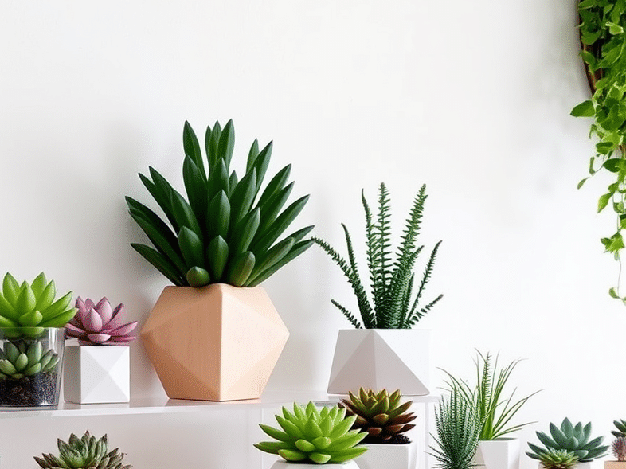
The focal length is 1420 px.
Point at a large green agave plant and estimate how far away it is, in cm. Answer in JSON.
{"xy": [219, 216], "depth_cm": 148.8}
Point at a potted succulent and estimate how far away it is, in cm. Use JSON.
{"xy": [217, 267], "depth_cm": 149.5}
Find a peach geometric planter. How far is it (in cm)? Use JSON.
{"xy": [213, 341], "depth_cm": 147.5}
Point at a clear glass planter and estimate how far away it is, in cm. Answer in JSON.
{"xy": [21, 367], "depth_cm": 135.5}
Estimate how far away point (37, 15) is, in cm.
148.8
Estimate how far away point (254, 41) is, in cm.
165.1
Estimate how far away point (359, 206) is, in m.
1.74
